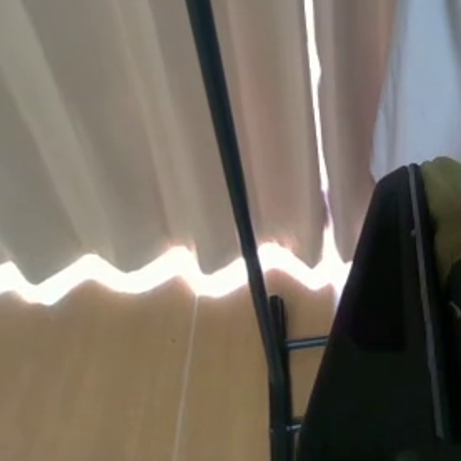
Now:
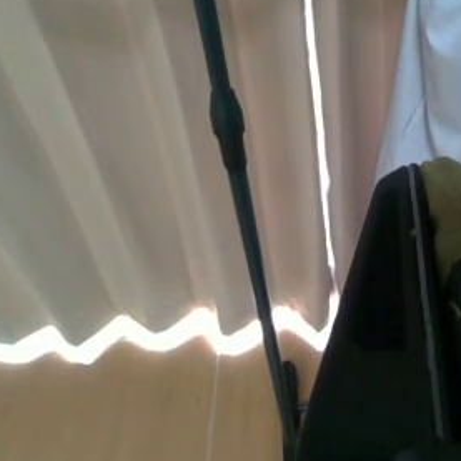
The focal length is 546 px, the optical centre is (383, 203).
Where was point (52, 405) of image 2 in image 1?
[8, 349]
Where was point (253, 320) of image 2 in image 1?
[237, 258]
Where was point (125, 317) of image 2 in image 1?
[93, 255]
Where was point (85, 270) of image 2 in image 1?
[44, 195]
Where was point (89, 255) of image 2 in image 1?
[47, 176]
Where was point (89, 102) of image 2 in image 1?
out of view
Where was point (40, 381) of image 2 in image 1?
out of view
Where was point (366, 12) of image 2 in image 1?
out of view
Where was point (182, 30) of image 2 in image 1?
out of view
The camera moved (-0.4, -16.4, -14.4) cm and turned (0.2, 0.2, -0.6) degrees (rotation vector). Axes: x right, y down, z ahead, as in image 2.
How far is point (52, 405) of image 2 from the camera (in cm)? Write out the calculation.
Same point in image 1: (8, 349)
Lens distortion: small
Corrected for the turn = (8, 349) rotated by (-0.2, -0.2, 0.6) degrees = (3, 347)
Shift in y = 347 − 405 = -58 px
Pixels from centre = 347 − 203 = 144 px
Depth = (focal length × move down − pixels from centre × move ahead) / shift = (546 × (-16.4) − 144 × (-14.4)) / (-58) = (-8954.4 − (-2073.6)) / (-58) = -6880.8 / (-58) = 118.6 cm
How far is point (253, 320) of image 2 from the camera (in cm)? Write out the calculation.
Same point in image 1: (237, 258)
Lens distortion: small
Corrected for the turn = (237, 258) rotated by (-0.2, -0.2, 0.6) degrees = (234, 258)
Shift in y = 258 − 320 = -62 px
Pixels from centre = 258 − 203 = 55 px
Depth = (focal length × move down − pixels from centre × move ahead) / shift = (546 × (-16.4) − 55 × (-14.4)) / (-62) = (-8954.4 − (-792)) / (-62) = -8162.4 / (-62) = 131.7 cm
